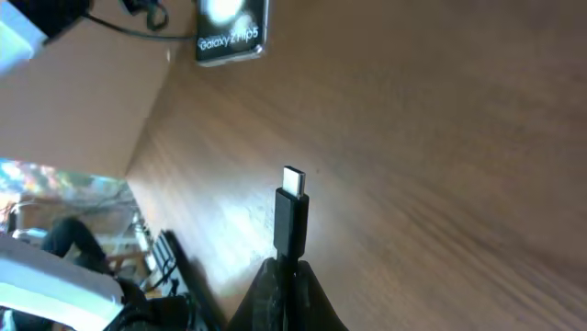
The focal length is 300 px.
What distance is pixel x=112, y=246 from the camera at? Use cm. 231.2 centimeters.
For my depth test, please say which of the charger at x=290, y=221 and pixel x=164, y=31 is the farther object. Pixel x=164, y=31 is deeper.
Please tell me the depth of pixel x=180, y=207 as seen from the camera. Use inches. Roughly 25.6 inches from the viewpoint.
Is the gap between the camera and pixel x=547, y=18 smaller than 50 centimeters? yep
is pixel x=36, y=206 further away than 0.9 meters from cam yep
